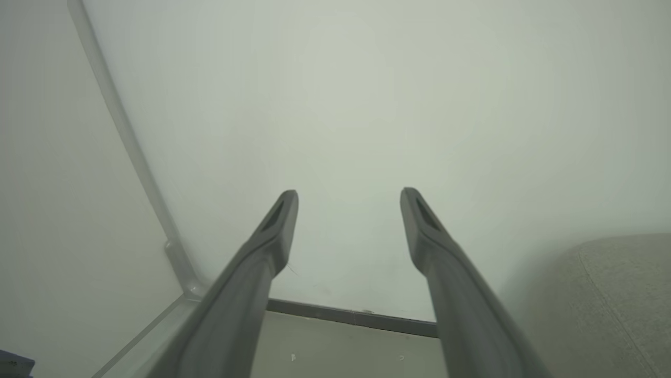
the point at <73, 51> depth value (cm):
54
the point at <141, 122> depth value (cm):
63
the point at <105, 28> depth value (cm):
55
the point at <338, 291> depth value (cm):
65
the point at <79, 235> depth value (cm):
54
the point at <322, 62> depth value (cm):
43
